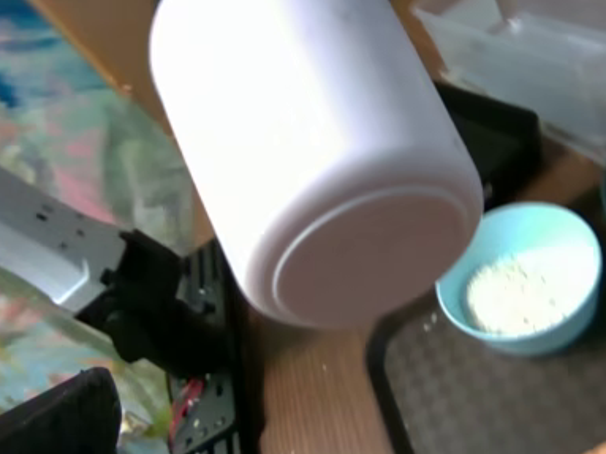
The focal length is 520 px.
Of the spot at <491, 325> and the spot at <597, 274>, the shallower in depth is the spot at <597, 274>.
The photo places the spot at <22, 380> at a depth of 128.7 cm.
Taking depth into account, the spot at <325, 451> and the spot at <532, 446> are 16.4 cm apart.
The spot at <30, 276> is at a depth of 42.0 cm.
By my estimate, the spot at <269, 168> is 10.6 cm from the camera.
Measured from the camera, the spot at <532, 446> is 31.6 cm away.
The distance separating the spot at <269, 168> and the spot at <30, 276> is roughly 37.6 cm.
